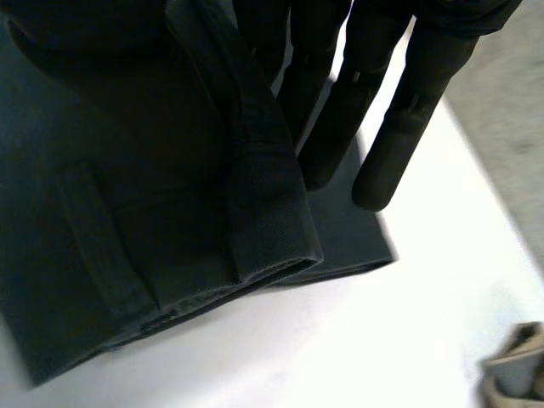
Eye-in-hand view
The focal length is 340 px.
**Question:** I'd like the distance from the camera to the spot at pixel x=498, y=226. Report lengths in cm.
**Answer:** Around 54.9 centimeters.

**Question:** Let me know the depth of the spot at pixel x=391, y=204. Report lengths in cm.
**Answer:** Maybe 36.8 centimeters.

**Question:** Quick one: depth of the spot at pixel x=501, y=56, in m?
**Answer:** 0.585 meters.

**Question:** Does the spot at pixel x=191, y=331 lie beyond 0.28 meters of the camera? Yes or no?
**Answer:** no

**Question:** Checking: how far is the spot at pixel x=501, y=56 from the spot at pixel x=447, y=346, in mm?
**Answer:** Best guess: 531 millimeters.

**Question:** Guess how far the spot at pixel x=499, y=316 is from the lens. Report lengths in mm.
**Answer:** Around 414 millimeters.

